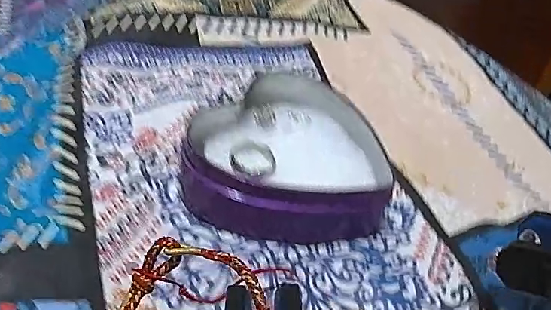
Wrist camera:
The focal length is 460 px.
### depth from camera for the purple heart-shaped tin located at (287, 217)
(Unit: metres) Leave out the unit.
0.202

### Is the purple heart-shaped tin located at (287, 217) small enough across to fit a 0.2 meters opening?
yes

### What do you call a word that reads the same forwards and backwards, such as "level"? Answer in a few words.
A palindrome

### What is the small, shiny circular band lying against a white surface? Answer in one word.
Ring

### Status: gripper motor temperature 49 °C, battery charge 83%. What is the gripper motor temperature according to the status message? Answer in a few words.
49 °C

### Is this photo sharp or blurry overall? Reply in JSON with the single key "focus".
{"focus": "blurry"}

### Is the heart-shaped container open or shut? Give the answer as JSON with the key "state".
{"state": "open"}

